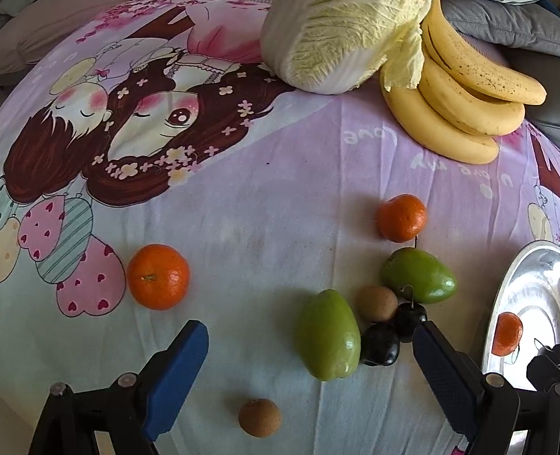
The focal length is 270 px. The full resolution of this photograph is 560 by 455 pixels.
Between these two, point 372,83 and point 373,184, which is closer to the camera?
point 373,184

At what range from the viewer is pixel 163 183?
19.0 centimetres

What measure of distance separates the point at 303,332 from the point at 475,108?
23.7cm

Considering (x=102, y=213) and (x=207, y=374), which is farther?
(x=102, y=213)

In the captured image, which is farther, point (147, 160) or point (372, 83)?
point (372, 83)

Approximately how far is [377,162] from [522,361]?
9.41 inches

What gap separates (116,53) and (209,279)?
298 millimetres

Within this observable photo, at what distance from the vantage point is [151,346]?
149 mm

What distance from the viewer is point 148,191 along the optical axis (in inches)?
7.36

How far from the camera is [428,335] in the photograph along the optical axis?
8.9 cm

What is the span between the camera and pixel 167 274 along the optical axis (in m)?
0.143

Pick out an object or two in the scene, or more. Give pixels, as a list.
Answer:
- cabbage (346, 15)

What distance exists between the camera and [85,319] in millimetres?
149

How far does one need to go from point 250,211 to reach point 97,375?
162mm

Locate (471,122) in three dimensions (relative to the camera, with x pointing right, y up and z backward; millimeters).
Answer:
(168, 100, -188)

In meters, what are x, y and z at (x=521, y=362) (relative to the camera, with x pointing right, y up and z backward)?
(0.226, -0.125, -0.156)

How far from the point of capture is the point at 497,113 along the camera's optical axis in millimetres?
184

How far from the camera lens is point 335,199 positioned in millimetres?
195
